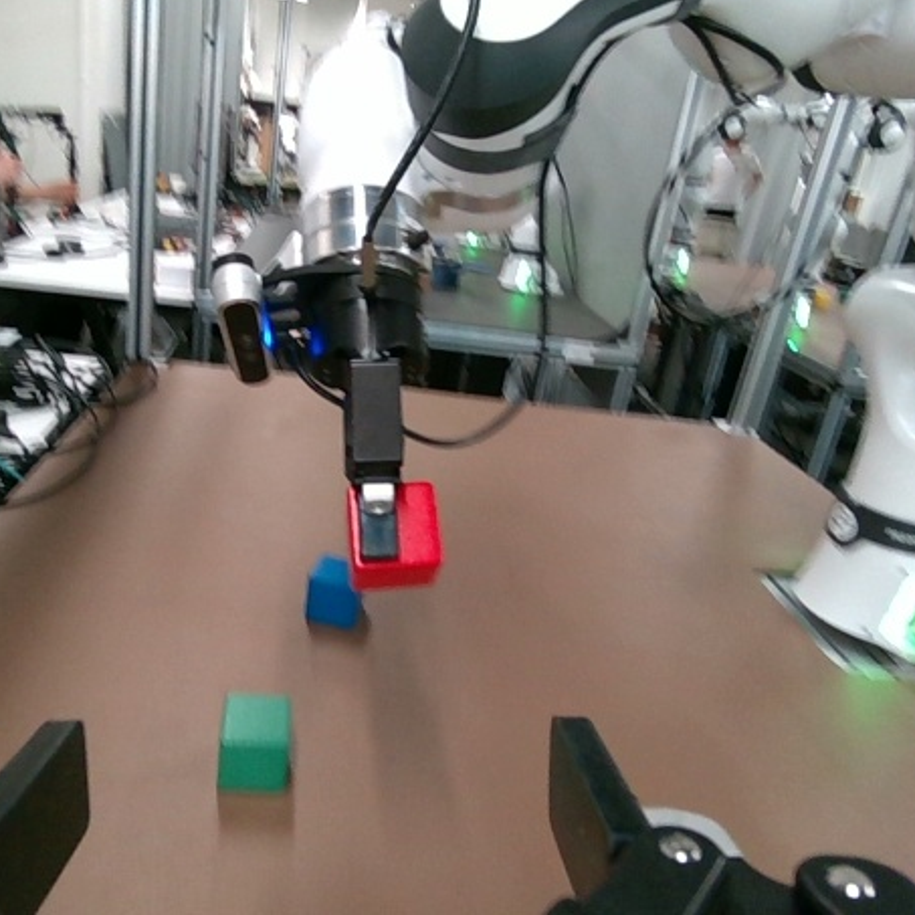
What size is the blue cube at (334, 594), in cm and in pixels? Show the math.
Real size ~ 6.9 cm
Edge pixels: (334, 556), (334, 627)
Apparent size = 627 - 556 = 71 px
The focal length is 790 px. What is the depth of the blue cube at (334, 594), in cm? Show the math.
Distance = focal length * real size / apparent size = 790 * 6.9 / 71 = 76.8 cm
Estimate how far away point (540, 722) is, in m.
0.688
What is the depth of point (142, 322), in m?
1.442
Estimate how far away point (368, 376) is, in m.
0.452
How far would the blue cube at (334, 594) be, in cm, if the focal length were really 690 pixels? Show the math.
Distance = focal length * real size / apparent size = 690 * 6.9 / 71 = 67.1 cm
